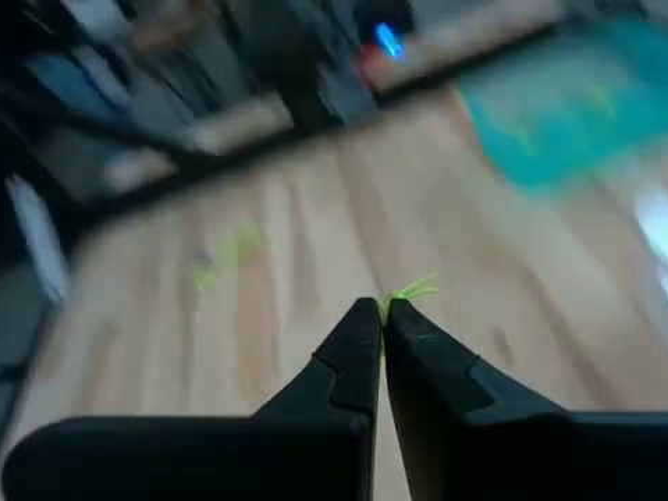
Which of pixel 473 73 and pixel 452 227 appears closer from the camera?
pixel 452 227

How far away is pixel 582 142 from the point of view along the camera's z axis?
0.386m

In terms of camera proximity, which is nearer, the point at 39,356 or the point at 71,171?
the point at 39,356

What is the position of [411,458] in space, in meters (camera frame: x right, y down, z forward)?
(0.014, 0.038, 0.082)

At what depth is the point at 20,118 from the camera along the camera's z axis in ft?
1.788

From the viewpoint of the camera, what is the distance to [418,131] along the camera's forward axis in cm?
54.5

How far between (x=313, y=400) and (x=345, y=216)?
0.426 metres

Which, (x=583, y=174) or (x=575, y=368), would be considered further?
(x=583, y=174)

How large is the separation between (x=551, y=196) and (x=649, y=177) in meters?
0.080

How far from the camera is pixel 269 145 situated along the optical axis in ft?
1.990

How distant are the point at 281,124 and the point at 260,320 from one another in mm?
319

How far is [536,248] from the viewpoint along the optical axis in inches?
14.49

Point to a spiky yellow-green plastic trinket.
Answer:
(408, 292)

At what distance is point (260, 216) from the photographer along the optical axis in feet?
1.763

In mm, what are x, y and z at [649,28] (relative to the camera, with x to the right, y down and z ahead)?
(297, -209, 410)

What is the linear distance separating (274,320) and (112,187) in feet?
1.412

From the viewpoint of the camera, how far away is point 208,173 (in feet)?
2.040

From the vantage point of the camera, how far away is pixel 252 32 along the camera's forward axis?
0.500 metres
